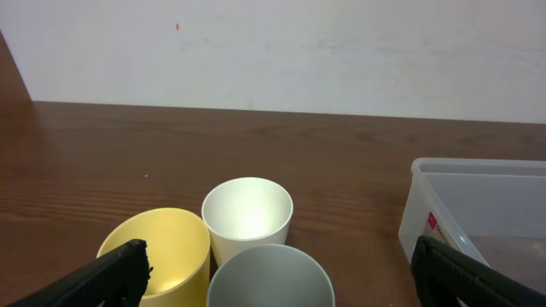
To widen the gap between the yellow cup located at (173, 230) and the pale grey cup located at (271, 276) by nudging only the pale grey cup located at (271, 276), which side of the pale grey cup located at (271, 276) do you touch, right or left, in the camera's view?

left

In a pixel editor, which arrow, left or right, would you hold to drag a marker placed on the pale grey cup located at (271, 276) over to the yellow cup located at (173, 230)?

left

